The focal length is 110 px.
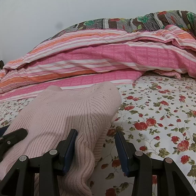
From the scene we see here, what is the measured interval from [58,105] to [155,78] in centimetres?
33.7

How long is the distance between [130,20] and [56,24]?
1.506ft

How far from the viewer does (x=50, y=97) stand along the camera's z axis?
0.701ft

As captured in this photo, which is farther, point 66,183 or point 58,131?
point 58,131

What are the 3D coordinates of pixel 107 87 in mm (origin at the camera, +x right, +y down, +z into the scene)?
(16, -17, 180)

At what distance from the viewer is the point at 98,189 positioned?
7.9 cm

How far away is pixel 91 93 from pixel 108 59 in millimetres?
217

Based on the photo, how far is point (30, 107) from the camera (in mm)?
182

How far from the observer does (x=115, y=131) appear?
160mm

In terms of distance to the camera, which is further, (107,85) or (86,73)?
(86,73)

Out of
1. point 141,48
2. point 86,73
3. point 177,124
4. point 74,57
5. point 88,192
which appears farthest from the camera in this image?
point 86,73

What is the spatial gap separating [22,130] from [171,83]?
16.29 inches

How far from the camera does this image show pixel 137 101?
230 millimetres

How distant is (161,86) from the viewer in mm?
279

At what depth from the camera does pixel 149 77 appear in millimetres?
356

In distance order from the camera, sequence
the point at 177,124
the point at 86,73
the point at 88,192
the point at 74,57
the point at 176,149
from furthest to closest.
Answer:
the point at 86,73 → the point at 74,57 → the point at 177,124 → the point at 176,149 → the point at 88,192

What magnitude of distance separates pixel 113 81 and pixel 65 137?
0.260 m

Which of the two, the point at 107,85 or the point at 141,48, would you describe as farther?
the point at 141,48

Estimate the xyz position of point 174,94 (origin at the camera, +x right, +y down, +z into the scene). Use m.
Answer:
(0.209, -0.016, 0.231)

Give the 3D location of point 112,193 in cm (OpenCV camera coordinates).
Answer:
(1.5, 9.5, 7.3)

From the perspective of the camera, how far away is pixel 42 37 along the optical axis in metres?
0.593

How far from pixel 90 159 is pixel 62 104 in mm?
105

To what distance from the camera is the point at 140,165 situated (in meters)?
0.059
